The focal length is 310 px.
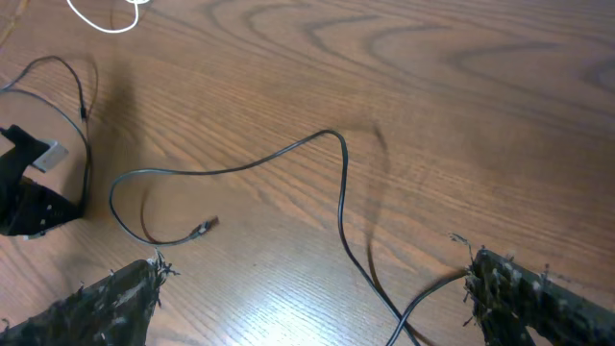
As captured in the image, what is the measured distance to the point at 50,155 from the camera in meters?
0.423

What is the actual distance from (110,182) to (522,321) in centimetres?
54.9

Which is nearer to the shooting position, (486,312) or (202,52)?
(486,312)

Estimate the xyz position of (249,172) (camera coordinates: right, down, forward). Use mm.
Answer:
(-73, 1, 414)

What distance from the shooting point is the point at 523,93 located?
1.091 feet

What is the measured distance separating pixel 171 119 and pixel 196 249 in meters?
0.205

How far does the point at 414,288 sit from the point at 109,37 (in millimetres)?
662

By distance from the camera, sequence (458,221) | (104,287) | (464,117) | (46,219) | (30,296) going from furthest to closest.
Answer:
(30,296) > (46,219) > (464,117) > (458,221) > (104,287)

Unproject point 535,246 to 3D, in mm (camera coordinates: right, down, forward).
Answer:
(221, 72, 295)

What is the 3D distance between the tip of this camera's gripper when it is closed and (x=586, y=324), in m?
0.065

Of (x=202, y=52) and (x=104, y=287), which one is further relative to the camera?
(x=202, y=52)

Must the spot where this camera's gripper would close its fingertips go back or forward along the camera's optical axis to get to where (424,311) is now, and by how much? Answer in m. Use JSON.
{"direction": "forward", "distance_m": 0.217}

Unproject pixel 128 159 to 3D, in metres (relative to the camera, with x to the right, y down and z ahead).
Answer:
(-0.277, -0.020, 0.488)

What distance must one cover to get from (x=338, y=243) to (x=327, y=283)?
4.5 cm

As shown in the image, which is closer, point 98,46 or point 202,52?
point 202,52

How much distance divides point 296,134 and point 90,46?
0.480 meters

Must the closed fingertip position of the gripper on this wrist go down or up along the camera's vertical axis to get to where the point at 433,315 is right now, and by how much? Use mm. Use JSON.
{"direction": "down", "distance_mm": 109}

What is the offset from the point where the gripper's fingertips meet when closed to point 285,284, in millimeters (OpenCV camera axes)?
(-22, 96, 267)

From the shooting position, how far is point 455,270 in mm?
311

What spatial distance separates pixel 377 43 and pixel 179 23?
0.345 metres

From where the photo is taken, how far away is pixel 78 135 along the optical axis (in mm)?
539

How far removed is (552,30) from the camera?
339mm

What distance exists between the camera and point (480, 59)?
0.355 metres

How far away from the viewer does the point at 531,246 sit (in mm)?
297

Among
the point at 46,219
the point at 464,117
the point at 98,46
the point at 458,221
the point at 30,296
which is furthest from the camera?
the point at 98,46

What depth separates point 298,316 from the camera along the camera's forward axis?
349mm

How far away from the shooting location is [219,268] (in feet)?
1.289
